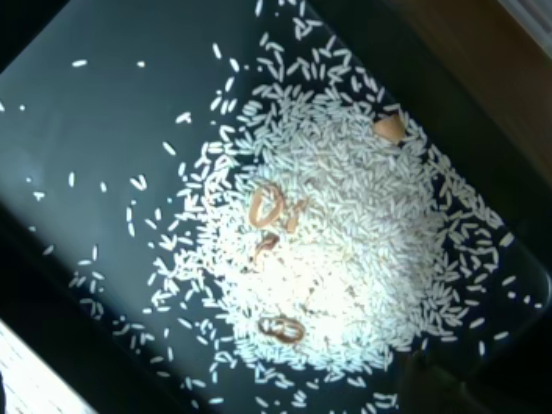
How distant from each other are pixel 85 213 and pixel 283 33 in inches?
4.62

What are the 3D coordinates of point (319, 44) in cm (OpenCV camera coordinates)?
(1.8, -6.9, 22.1)

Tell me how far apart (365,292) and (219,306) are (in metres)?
0.07

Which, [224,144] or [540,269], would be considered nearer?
[224,144]

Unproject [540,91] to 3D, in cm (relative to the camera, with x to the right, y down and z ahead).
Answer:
(11.3, -5.0, 23.9)

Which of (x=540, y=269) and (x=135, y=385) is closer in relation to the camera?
(x=135, y=385)

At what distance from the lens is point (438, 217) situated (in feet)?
0.79

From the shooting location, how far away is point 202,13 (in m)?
0.21

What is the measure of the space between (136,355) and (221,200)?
84 millimetres

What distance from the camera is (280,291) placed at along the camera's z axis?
0.769 ft

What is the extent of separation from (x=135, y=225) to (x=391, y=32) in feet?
0.43

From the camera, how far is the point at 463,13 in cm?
22.9

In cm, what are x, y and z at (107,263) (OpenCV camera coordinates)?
(-7.8, 2.6, 22.4)

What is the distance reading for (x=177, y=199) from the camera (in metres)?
0.22

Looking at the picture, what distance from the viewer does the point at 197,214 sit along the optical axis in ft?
0.74

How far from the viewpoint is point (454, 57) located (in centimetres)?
23.2

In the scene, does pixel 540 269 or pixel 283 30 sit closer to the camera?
pixel 283 30

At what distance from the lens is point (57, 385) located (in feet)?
0.76

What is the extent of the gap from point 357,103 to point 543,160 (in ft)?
0.29

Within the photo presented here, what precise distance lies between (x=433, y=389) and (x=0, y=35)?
0.639 ft

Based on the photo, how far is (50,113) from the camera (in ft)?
0.69
